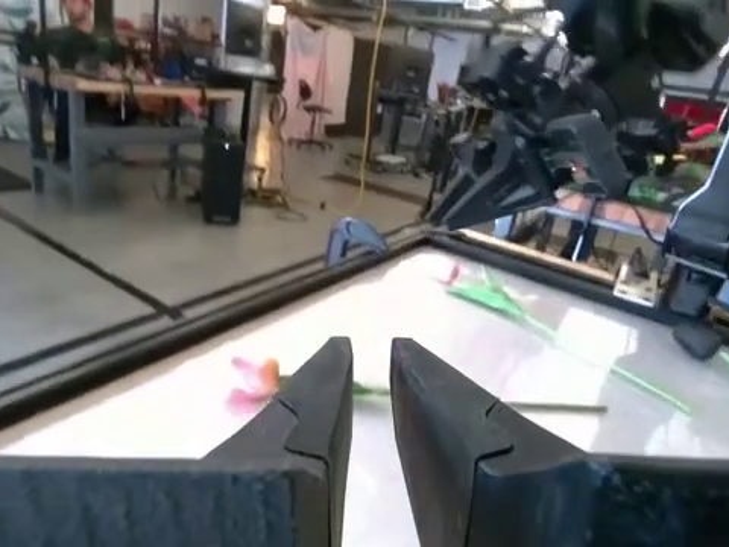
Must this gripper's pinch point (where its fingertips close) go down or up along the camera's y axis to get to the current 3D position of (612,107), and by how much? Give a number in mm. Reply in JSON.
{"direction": "up", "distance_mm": 150}

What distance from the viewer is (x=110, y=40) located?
10.475 feet

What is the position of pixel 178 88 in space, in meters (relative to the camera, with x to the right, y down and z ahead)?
(-1.292, -1.280, 3.330)

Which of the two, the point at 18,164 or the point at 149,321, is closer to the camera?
the point at 149,321

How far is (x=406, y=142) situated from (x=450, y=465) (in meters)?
5.515

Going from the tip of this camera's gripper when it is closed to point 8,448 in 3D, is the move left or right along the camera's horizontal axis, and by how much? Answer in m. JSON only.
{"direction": "left", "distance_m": 0.222}

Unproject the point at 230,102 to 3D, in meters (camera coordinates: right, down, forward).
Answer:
(-1.081, -1.370, 3.883)

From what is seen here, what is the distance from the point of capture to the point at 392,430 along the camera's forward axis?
36.8cm

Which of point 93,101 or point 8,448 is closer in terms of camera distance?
point 8,448

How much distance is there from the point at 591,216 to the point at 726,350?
1.093 meters

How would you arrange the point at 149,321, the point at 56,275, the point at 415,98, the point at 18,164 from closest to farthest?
1. the point at 149,321
2. the point at 56,275
3. the point at 18,164
4. the point at 415,98

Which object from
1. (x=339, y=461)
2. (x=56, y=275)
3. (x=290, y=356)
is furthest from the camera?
(x=56, y=275)

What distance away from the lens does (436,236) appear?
815 millimetres

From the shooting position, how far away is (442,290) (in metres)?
0.641

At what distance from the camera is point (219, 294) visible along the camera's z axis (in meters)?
2.424

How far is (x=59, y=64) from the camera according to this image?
3093 mm

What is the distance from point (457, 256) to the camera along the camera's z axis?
30.80 inches

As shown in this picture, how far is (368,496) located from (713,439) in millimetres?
318

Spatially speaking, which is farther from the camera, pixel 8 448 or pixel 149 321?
pixel 149 321

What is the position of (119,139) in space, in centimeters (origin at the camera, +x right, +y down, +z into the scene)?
(-165.8, -90.9, 321.2)

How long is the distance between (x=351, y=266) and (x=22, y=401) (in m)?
0.407

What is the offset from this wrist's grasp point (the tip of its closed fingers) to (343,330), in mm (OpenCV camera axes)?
(-24, 38, 391)

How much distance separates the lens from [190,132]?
3537mm

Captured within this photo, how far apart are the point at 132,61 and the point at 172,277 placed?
1.796 m

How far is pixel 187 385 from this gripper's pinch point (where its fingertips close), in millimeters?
307

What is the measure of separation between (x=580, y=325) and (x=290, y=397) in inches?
23.63

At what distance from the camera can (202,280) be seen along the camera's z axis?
2543 millimetres
